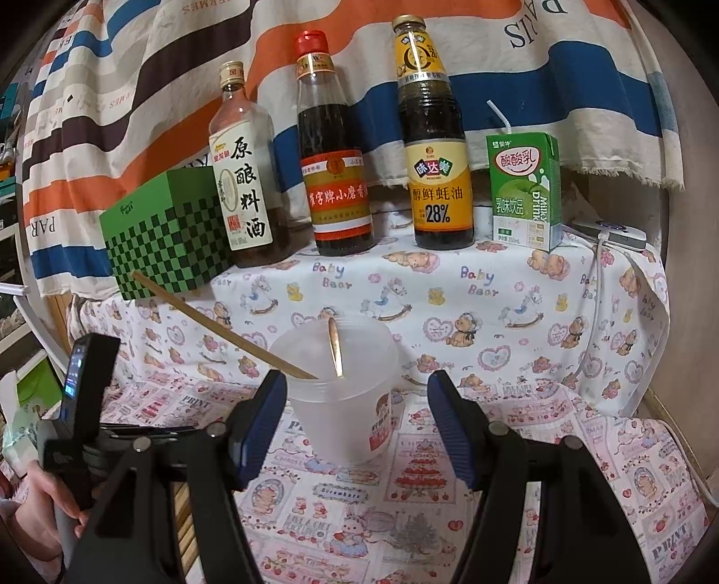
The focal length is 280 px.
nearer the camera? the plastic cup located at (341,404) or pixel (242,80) The plastic cup located at (341,404).
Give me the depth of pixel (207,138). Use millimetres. 313 mm.
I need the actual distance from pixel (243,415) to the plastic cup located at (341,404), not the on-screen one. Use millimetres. 94 mm.
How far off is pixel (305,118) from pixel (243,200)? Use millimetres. 107 mm.
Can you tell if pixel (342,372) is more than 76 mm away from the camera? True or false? True.
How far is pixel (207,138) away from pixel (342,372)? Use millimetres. 388 mm.
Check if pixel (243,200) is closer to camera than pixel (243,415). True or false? False.
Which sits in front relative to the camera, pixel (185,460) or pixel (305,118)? Pixel (185,460).
